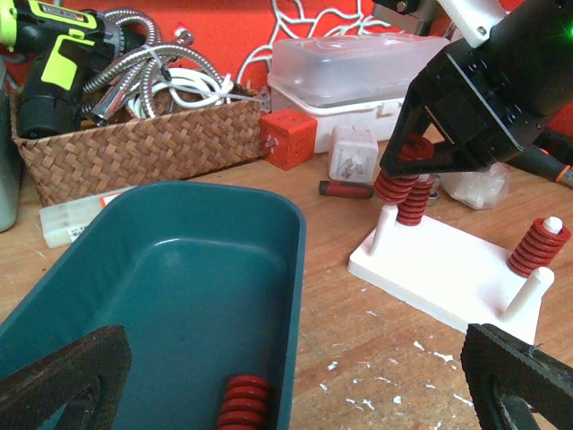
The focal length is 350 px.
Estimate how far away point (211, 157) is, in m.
0.429
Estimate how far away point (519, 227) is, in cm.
41.3
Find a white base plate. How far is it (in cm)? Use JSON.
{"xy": [446, 272], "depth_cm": 32.3}
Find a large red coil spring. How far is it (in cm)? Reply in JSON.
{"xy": [413, 208], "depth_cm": 36.2}
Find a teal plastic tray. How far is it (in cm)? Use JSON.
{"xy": [192, 264], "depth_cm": 32.2}
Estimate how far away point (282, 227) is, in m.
0.314
